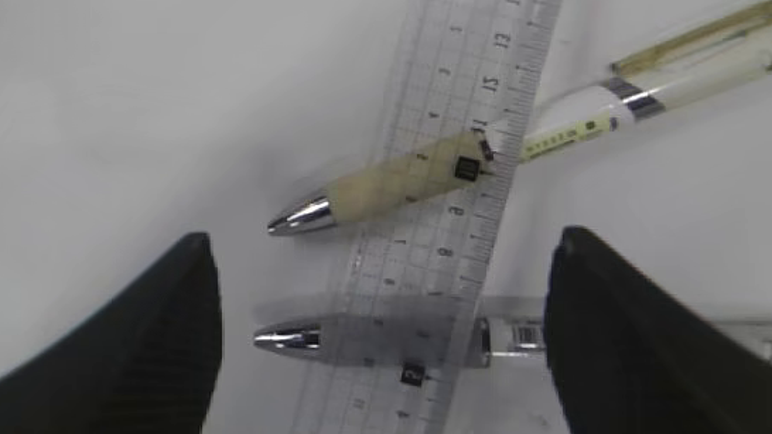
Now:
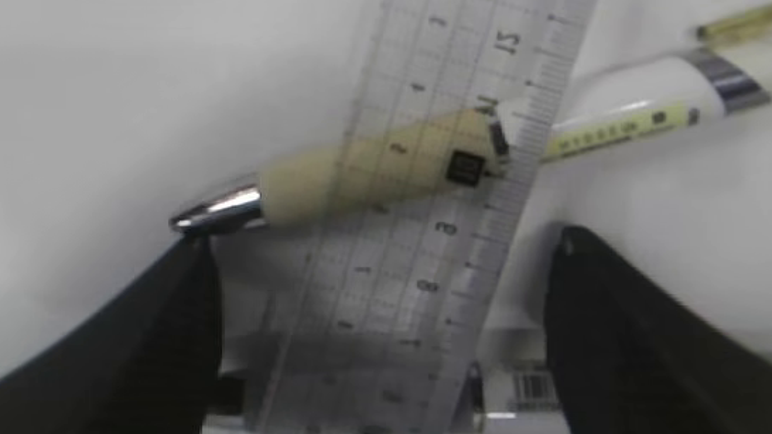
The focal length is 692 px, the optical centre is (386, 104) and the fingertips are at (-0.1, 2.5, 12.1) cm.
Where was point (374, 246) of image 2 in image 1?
[407, 225]
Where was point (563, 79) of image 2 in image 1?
[528, 107]
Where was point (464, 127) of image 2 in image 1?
[465, 141]
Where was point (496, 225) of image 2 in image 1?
[490, 207]
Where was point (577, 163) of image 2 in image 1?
[540, 161]
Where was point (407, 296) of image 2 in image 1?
[432, 260]
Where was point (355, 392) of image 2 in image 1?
[397, 331]
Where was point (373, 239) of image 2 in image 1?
[407, 220]
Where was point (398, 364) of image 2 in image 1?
[426, 309]
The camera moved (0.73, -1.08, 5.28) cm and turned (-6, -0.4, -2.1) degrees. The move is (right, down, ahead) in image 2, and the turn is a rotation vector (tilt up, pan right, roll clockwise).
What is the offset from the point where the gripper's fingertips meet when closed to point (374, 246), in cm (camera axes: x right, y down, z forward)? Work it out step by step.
In image 1: (407, 225)
Lens distortion: small
Corrected for the turn = (407, 225) rotated by (6, 0.4, 2.1) degrees = (408, 152)
Parallax in y = 152 - 246 = -94 px
Pixels from centre = 152 - 104 = 48 px
Depth = (focal length * move down - pixels from centre * move ahead) / parallax = (692 * (-1.08) - 48 * 5.28) / (-94) = (-747.36 - 253.44) / (-94) = -1000.8 / (-94) = 10.6 cm
Right of the camera = (x - centre x) * depth / focal length = (374 - 386) * 10.6 / 692 = -0.2 cm
Down from the camera = (y - centre y) * depth / focal length = (246 - 104) * 10.6 / 692 = 2.2 cm
Offset = (right, down, depth) - fingertips = (-0.2, 2.2, 10.6) - (-0.1, 2.5, 12.1) = (-0.1, -0.3, -1.5) cm
Between the fingers? yes
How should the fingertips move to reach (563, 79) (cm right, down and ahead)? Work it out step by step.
In image 1: (528, 107)
Lens distortion: small
Corrected for the turn = (528, 107) rotated by (6, 0.4, 2.1) degrees = (535, 40)
Parallax in y = 40 - 79 = -39 px
Pixels from centre = 40 - 104 = -64 px
Depth = (focal length * move down - pixels from centre * move ahead) / parallax = (692 * (-1.08) - (-64) * 5.28) / (-39) = (-747.36 - (-337.92)) / (-39) = -409.44 / (-39) = 10.5 cm
Right of the camera = (x - centre x) * depth / focal length = (563 - 386) * 10.5 / 692 = 2.7 cm
Down from the camera = (y - centre y) * depth / focal length = (79 - 104) * 10.5 / 692 = -0.4 cm
Offset = (right, down, depth) - fingertips = (2.7, -0.4, 10.5) - (-0.1, 2.5, 12.1) = (2.8, -2.9, -1.6) cm
Between the fingers? no
